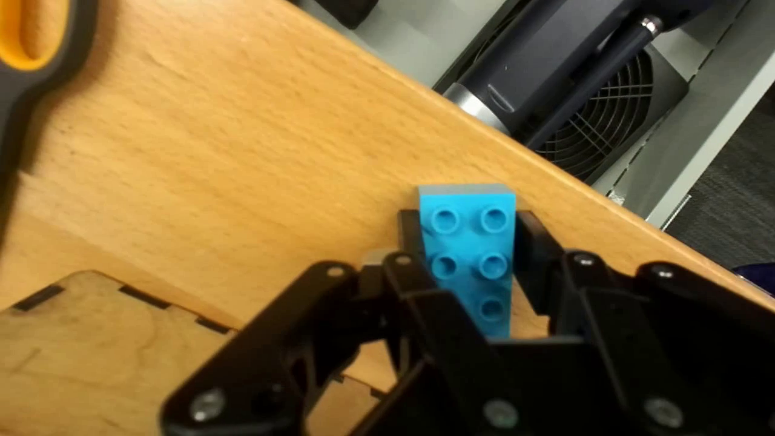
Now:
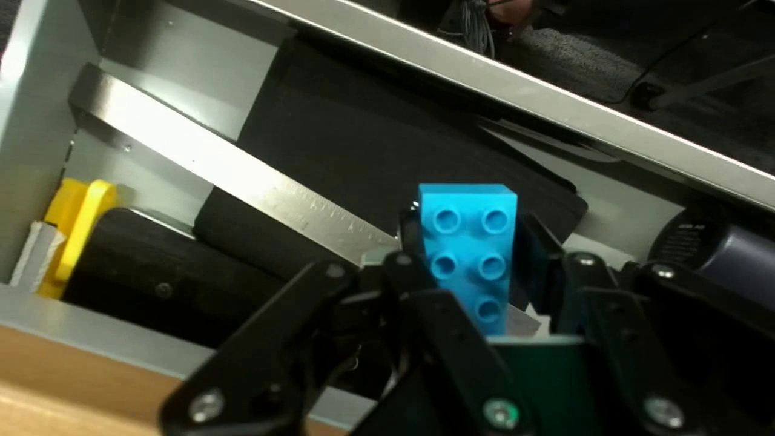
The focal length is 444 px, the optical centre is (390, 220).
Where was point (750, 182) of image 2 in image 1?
out of view
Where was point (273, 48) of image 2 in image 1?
out of view
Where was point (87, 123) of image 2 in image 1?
out of view
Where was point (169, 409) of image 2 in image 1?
on the gripper
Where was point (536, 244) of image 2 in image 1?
on the gripper
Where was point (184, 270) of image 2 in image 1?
out of view
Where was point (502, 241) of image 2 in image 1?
moved
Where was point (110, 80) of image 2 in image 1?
out of view
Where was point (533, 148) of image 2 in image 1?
out of view
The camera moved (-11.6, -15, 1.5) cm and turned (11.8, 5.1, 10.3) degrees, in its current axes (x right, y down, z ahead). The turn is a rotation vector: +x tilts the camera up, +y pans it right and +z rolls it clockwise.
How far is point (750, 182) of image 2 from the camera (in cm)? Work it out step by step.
Same point in image 1: out of view, so can't triangulate
Depth by eye: about 26.3 cm
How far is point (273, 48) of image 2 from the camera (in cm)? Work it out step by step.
Same point in image 1: out of view, so can't triangulate
Depth by eye: about 28.5 cm
